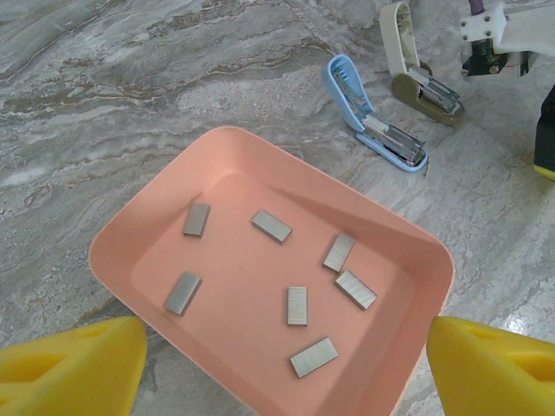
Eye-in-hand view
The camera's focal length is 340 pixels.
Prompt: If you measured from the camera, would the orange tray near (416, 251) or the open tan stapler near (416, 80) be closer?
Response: the orange tray

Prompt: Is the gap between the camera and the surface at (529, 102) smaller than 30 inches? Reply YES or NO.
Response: YES

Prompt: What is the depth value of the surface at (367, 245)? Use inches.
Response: approximately 9.4 inches

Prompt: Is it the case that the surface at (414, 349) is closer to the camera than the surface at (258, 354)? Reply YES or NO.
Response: YES

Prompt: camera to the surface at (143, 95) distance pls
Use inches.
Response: approximately 12.4 inches

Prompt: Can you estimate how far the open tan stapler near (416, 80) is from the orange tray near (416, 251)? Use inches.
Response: approximately 6.3 inches

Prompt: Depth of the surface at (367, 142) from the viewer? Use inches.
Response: approximately 11.0 inches

